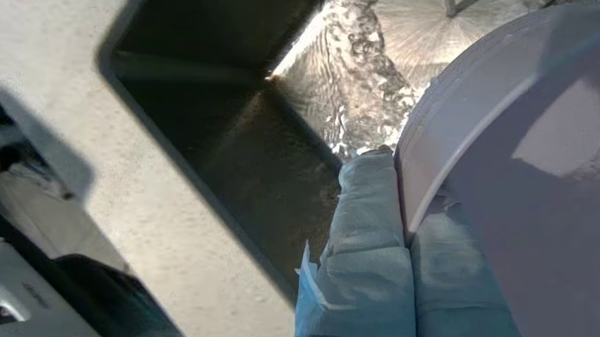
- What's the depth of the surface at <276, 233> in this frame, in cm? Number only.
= 36.8
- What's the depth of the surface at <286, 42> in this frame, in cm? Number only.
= 53.6
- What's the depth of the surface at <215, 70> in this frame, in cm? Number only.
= 49.0
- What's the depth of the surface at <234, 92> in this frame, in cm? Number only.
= 51.0
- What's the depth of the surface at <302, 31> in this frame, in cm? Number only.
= 52.9
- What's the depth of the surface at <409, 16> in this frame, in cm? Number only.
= 47.7
